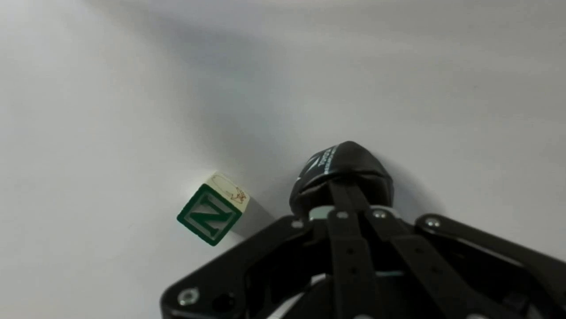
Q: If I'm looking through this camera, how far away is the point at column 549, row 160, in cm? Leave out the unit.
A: 20.9
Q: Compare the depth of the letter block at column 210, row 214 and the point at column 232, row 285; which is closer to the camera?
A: point at column 232, row 285
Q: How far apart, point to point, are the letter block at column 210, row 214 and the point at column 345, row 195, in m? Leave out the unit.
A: 0.084
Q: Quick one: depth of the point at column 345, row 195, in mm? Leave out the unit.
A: 146
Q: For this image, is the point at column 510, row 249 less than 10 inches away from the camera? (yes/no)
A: yes
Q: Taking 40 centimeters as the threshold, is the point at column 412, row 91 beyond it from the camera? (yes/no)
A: no
